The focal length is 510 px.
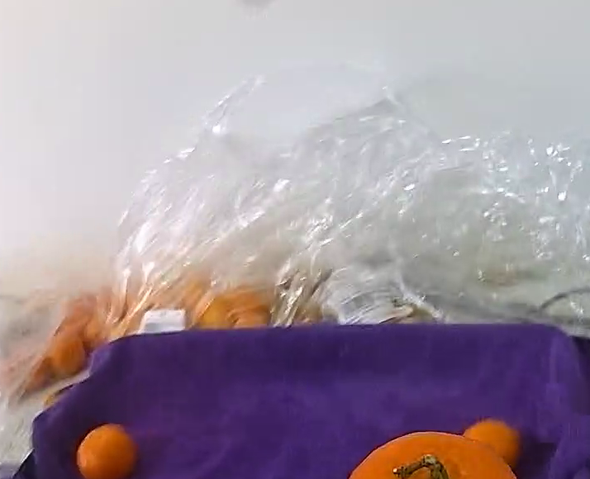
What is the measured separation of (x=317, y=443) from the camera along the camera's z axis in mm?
272

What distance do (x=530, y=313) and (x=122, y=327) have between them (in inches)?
13.36

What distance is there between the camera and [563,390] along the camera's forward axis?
0.727ft

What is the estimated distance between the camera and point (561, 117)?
0.393m

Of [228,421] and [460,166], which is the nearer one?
[228,421]

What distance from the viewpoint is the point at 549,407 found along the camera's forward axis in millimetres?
219

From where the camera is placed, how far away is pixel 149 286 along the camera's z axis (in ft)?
1.475

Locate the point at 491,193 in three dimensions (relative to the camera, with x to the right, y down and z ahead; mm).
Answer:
(137, -37, 348)

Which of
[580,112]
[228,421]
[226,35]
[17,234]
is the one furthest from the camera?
[17,234]

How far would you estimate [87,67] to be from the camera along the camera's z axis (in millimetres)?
470

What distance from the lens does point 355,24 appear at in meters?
0.411

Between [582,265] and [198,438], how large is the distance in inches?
11.92

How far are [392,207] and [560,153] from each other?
0.134 meters

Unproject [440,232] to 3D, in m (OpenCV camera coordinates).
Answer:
(0.109, -0.007, 0.377)

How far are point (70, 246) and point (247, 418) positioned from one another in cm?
33.7

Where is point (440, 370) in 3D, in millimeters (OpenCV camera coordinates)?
(88, 78, 290)

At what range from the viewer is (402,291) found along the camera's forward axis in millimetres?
343

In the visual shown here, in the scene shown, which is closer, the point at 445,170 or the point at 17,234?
the point at 445,170

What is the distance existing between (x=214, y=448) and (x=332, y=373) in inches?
3.55

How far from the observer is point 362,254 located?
38.6 centimetres

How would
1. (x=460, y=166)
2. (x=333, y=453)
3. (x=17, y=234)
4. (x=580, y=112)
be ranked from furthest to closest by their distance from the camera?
(x=17, y=234) → (x=580, y=112) → (x=460, y=166) → (x=333, y=453)

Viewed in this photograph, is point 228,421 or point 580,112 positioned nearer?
point 228,421

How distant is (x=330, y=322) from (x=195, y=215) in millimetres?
170
